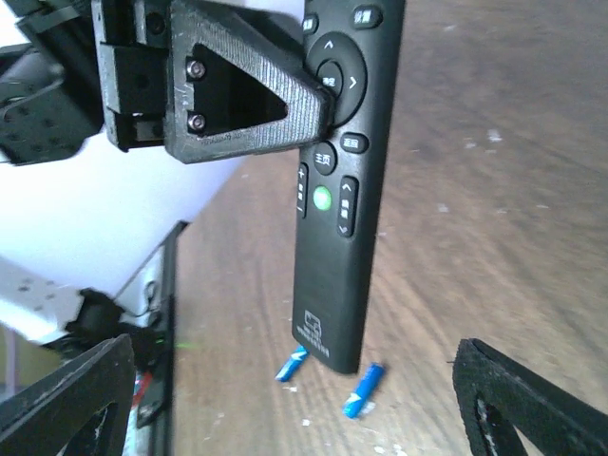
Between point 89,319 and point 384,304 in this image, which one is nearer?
point 384,304

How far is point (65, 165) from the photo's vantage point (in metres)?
0.669

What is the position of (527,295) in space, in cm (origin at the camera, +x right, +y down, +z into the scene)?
(13.9, 4.2, 22.6)

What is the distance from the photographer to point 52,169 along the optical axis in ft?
2.188

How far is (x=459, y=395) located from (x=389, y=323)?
20.1cm

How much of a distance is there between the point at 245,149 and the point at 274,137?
17 mm

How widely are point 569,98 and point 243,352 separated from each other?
1.233 feet

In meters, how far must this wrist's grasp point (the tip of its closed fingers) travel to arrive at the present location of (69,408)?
0.052

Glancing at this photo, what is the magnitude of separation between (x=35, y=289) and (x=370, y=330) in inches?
15.44

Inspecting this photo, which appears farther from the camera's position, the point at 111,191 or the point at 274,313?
the point at 111,191

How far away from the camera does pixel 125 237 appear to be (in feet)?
2.589

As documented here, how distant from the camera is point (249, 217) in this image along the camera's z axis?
0.550 m

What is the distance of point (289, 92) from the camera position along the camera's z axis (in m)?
0.125

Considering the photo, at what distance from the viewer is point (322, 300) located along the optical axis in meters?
0.146

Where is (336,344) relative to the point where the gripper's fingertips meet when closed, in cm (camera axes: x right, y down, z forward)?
(1.2, 1.1, 5.0)

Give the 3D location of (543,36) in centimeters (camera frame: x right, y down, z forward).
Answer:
(20.3, -16.1, 30.9)

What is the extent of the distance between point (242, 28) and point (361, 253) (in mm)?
94

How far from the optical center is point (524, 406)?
6.7cm

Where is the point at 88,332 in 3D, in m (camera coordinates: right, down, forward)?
(-0.266, 0.131, 0.458)

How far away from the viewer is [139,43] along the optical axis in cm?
14.7

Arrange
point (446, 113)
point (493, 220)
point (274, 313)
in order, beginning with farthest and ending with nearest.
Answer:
1. point (274, 313)
2. point (446, 113)
3. point (493, 220)

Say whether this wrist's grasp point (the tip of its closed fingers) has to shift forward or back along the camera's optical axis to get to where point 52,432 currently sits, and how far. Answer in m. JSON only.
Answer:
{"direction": "back", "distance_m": 0.029}

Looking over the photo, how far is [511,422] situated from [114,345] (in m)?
0.087

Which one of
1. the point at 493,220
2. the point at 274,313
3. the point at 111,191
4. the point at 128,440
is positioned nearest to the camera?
the point at 493,220

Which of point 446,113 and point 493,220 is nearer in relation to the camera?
point 493,220

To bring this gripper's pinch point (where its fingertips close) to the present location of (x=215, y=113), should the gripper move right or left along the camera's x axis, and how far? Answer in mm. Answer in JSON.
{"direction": "left", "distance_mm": 39}

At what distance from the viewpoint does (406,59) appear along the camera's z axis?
0.443 meters
